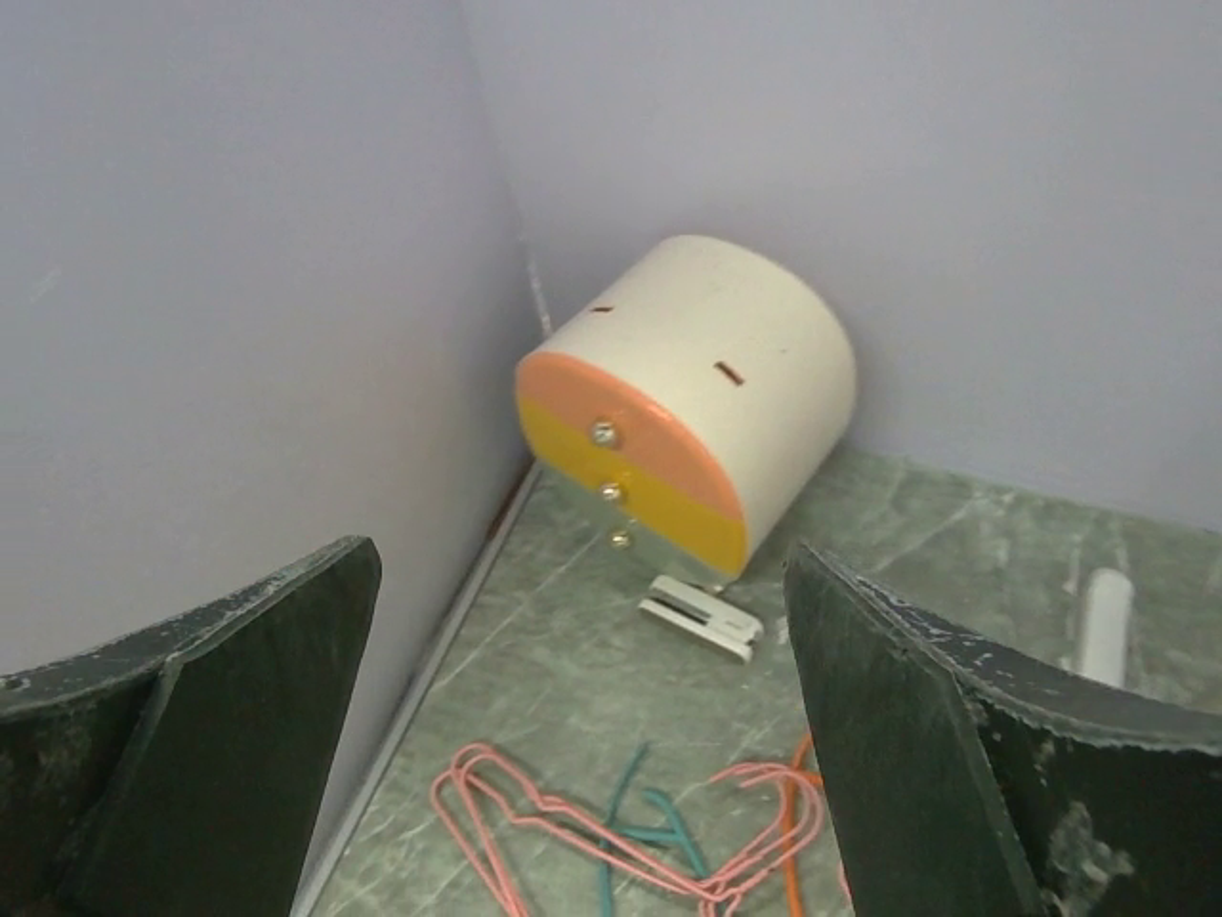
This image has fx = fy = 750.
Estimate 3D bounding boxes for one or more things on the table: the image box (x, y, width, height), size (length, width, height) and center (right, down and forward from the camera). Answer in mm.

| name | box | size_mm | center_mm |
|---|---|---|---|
| white cylindrical container | [516, 235, 339, 350] | [217, 182, 255] | [66, -21, 635] |

